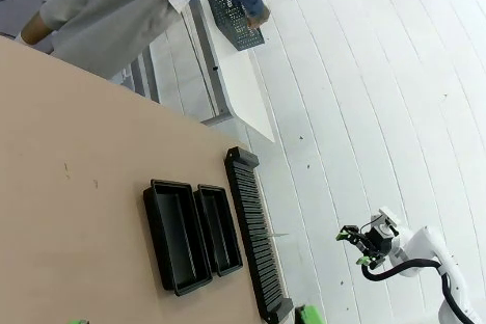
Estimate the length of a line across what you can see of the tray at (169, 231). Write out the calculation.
Physical size ~ 18.9 cm
Opposite edges: (164, 180), (189, 291)
Size in the image = sqrt((189 - 164)**2 + (291 - 180)**2) = 114 px
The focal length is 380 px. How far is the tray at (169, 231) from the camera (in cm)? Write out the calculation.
Distance from the camera = focal length * physical size / size in the image = 380 * 18.9 / 114 = 63.0 cm
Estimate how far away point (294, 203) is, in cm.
208.8
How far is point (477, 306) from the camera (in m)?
1.540
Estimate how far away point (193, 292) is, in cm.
66.5
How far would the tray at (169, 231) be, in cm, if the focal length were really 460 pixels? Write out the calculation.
Distance from the camera = focal length * physical size / size in the image = 460 * 18.9 / 114 = 76.3 cm
